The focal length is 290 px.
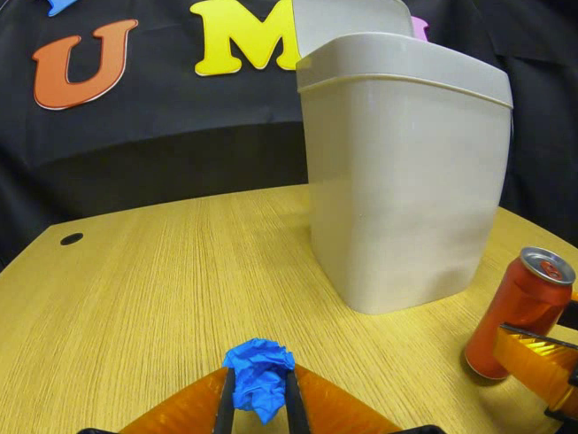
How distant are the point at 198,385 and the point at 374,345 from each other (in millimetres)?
155

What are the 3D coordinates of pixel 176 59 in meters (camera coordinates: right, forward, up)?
(-0.244, 0.529, 0.431)

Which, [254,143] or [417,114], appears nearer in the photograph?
[417,114]

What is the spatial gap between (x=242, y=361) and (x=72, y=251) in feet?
1.42

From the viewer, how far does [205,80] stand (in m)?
0.57

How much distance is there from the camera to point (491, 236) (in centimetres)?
40.0

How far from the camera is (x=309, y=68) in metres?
0.25

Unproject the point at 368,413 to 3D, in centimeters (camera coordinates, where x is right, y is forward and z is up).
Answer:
(3.3, 7.9, -8.1)

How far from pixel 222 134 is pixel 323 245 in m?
0.44

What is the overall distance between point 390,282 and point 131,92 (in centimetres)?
65.1

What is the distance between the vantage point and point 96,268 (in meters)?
0.33

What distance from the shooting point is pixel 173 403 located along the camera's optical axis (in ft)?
0.27

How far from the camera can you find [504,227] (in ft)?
1.43

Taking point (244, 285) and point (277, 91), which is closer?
point (244, 285)

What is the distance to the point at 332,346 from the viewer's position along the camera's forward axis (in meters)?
0.20

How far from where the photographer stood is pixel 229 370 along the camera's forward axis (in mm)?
119

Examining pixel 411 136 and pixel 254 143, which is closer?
pixel 411 136
